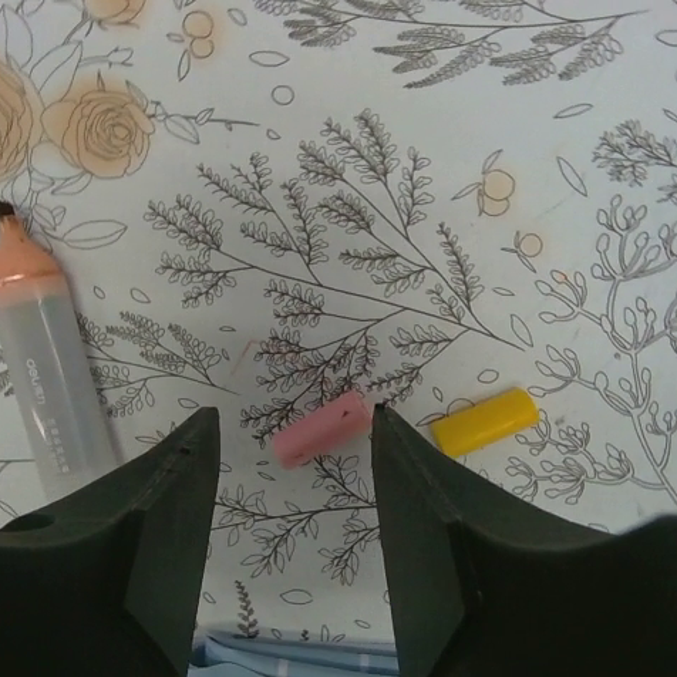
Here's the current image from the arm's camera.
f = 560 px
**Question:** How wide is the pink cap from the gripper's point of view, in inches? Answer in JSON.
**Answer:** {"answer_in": 0.5}

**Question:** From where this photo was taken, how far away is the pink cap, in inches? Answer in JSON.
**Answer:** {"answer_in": 6.6}

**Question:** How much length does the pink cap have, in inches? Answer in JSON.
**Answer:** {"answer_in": 1.3}

